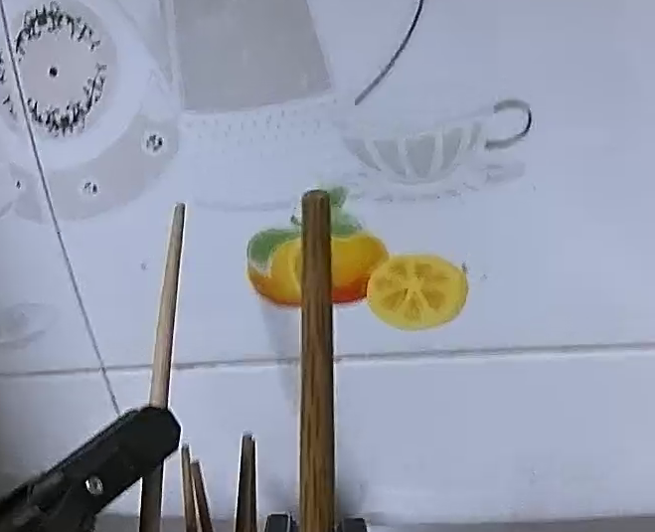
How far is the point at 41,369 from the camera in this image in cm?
33.0

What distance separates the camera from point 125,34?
250 millimetres

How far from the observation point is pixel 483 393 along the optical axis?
0.936ft

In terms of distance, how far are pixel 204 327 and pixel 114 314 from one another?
5.1cm

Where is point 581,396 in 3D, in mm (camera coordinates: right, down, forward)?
(125, 60, 275)

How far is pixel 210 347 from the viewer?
30.3 centimetres

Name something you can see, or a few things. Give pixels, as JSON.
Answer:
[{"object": "darker chopstick", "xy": [315, 381]}]

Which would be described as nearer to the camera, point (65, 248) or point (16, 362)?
point (65, 248)

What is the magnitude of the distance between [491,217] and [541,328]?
5.8 cm

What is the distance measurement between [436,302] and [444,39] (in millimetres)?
116

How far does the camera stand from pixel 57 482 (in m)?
0.161

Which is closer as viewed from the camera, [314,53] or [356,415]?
[314,53]

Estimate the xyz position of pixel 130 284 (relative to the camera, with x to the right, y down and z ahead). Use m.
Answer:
(-0.099, 0.008, 0.297)

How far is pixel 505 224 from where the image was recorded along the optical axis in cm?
25.3

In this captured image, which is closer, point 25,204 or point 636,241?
point 636,241

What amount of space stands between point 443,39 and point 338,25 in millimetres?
42

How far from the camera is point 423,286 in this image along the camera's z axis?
10.67 inches

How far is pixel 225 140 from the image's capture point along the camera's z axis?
0.262 metres
